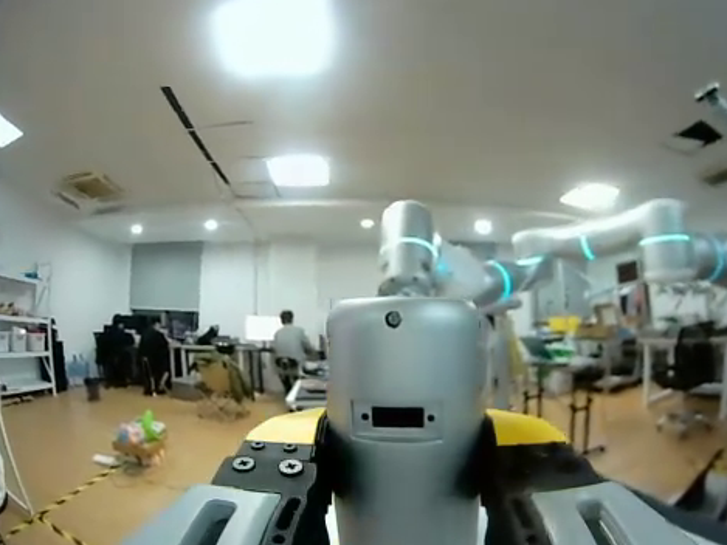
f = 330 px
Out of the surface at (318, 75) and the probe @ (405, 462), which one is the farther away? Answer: the surface at (318, 75)
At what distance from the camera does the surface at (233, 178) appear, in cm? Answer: 337.5 cm
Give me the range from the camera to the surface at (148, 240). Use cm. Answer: 485.4 cm
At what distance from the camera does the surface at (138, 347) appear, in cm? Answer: 396.5 cm
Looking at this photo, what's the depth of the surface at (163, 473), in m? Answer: 1.698 m
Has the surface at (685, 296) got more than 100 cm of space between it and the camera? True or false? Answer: true
